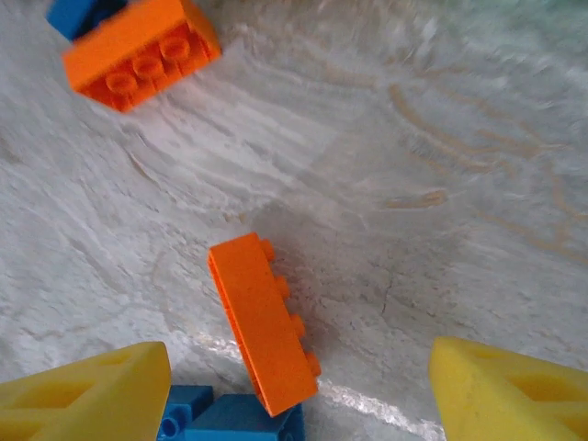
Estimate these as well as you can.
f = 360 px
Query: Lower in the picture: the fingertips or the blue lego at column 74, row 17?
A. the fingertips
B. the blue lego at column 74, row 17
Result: A
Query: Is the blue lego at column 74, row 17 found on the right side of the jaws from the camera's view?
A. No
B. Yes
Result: A
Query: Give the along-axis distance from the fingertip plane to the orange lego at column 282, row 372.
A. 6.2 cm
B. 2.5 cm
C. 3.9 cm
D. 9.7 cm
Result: B
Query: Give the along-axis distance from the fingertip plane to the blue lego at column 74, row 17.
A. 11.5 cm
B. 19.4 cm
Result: A
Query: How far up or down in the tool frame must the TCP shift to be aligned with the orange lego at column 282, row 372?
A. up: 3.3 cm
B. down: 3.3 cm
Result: B
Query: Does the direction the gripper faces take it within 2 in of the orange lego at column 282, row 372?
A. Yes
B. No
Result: A
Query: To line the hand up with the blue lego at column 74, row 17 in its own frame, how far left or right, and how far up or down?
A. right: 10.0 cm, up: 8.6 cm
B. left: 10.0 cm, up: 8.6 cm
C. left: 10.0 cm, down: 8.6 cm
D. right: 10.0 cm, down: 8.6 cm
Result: B
